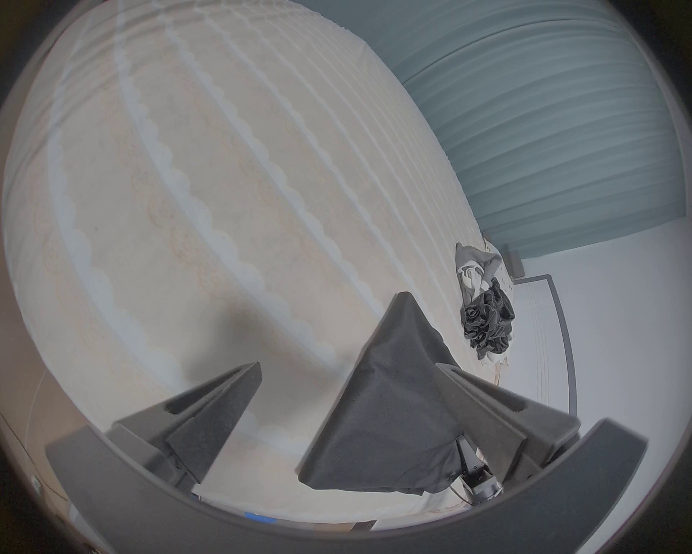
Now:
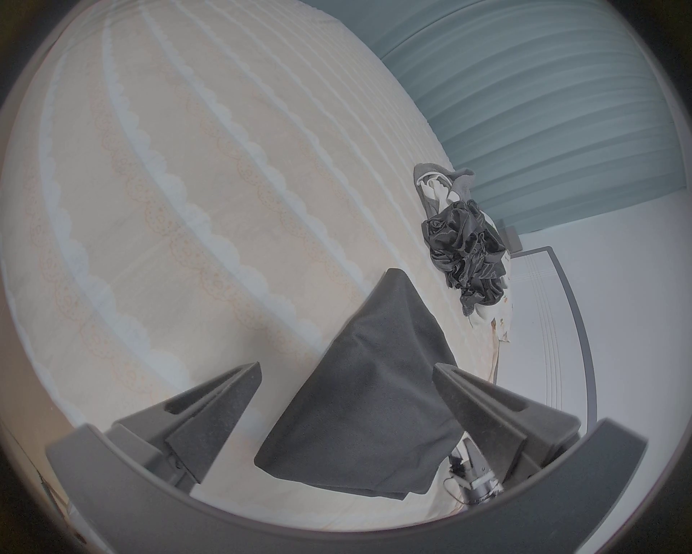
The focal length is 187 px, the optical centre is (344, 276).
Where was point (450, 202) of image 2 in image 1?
[482, 291]
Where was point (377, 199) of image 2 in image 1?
[444, 316]
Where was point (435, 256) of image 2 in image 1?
[466, 333]
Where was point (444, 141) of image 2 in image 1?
[459, 172]
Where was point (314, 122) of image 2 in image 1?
[415, 271]
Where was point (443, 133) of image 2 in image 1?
[459, 164]
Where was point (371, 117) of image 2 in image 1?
[432, 216]
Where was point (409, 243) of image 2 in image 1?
[455, 336]
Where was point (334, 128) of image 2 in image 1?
[423, 264]
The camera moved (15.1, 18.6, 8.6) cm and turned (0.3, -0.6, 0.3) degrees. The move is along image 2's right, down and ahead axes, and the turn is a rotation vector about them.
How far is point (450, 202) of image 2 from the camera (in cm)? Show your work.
Same point in image 1: (482, 291)
Lens distortion: too large to triangulate
Depth: about 33.6 cm
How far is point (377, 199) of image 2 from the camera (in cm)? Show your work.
Same point in image 1: (444, 316)
Lens distortion: too large to triangulate
Depth: about 24.6 cm
